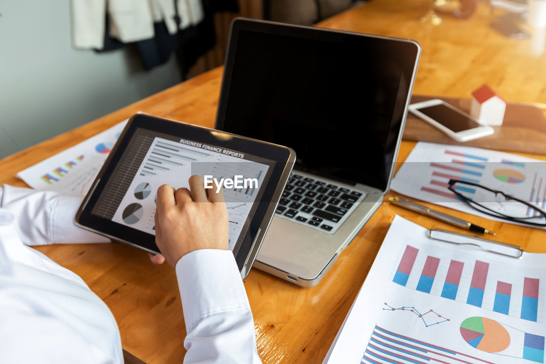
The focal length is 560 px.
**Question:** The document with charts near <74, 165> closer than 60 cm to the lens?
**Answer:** No.

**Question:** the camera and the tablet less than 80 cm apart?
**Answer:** Yes.

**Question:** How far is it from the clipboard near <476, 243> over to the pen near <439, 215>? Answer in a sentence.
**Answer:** They're about 6.8 cm apart.

